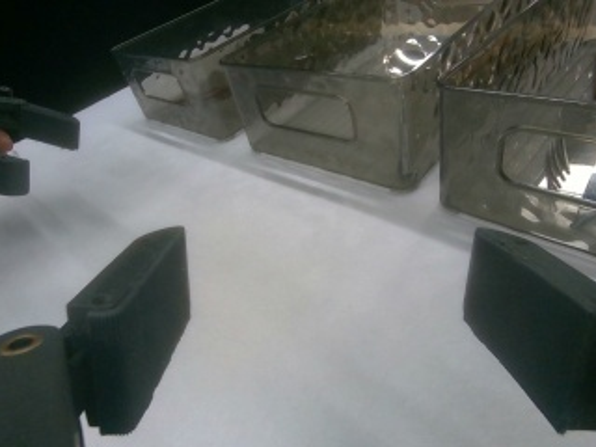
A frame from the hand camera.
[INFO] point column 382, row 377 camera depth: 17.3 centimetres
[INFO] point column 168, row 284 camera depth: 8.3 centimetres
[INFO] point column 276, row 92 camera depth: 27.5 centimetres
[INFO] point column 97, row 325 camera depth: 6.2 centimetres
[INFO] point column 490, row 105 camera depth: 18.1 centimetres
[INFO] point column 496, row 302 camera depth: 8.7 centimetres
